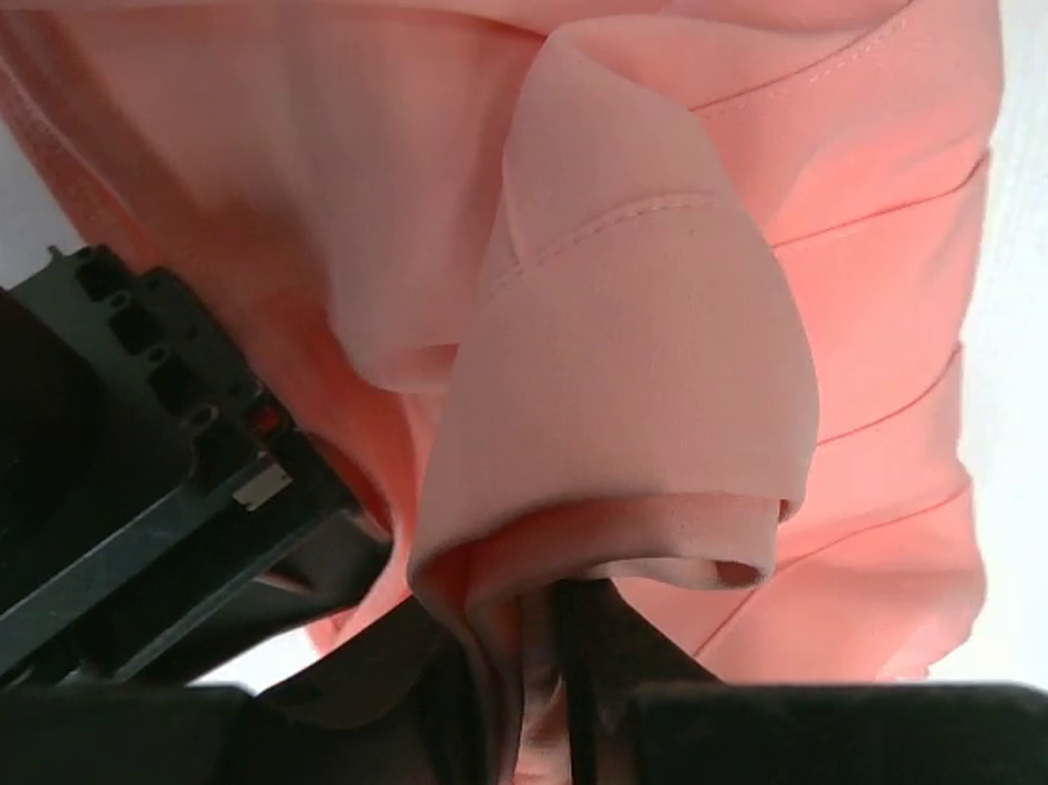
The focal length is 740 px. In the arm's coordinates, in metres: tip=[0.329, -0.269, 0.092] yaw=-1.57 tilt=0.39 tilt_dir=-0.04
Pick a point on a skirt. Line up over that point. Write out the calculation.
Skirt: pixel (702, 341)
Where the gripper would land: (533, 532)
Gap right in the image ≈ 0.026 m
Gap up in the image ≈ 0.048 m
Image right, in the arm's axes = (cos(yaw), sin(yaw)) = (cos(-1.57), sin(-1.57)) = (0.001, -1.000)
Image up, in the arm's axes = (-sin(yaw), cos(yaw)) = (1.000, 0.001)
Move = gap right · image right + gap up · image up = 0.026 · (0.001, -1.000) + 0.048 · (1.000, 0.001) = (0.048, -0.026) m
New position = tip + move = (0.329, -0.269) + (0.048, -0.026) = (0.377, -0.295) m
Length of the move = √(0.048² + (-0.026)²) = 0.055 m
Lined up already (within 0.02 m)? 0.055 ≥ 0.02, so no
